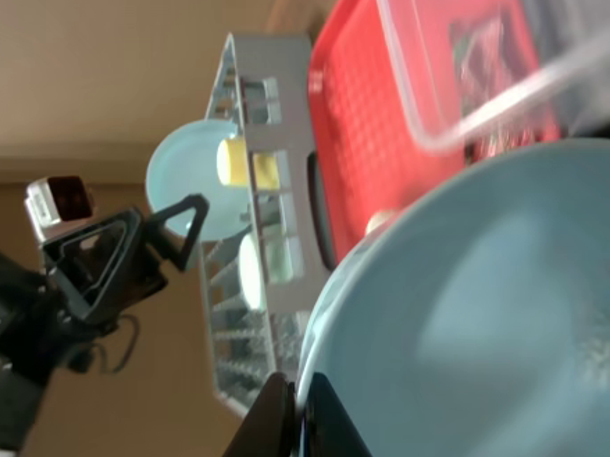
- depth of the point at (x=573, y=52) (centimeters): 23.1
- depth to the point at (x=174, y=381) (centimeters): 108.3
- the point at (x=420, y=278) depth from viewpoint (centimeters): 12.0
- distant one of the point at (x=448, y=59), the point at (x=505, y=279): point at (x=448, y=59)
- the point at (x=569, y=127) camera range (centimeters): 23.3
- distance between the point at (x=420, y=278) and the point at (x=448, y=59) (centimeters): 24.4
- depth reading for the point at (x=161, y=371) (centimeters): 107.9
